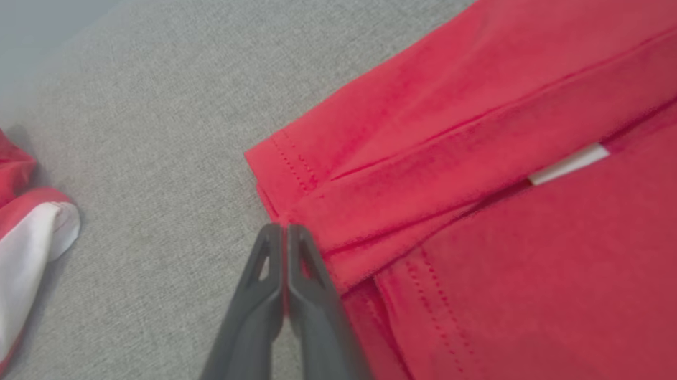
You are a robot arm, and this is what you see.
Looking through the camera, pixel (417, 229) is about 111 millimeters away.
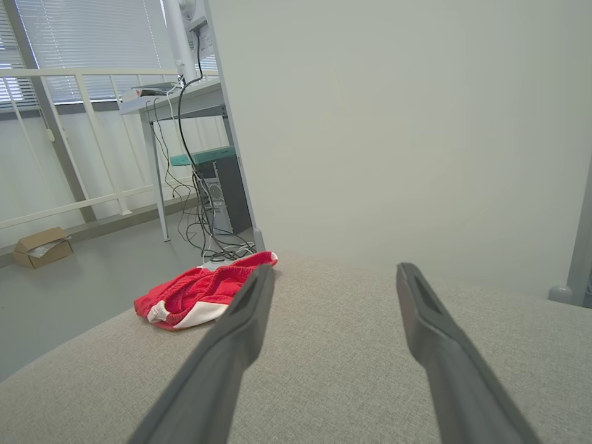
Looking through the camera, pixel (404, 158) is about 660 millimeters away.
